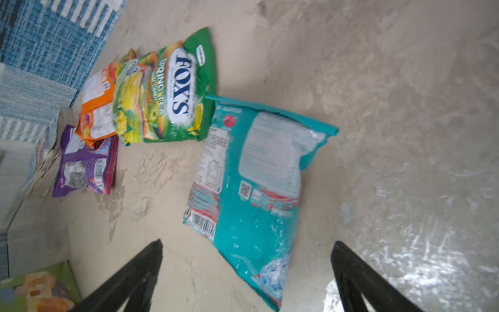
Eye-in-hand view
If the robot turns its camera a little to the left, does the green packet at 45,289 move toward the middle of the view? Answer: Yes.
From the wrist camera's view, which side of the green packet at 45,289 faces away from the gripper: right or left? Answer: Left.
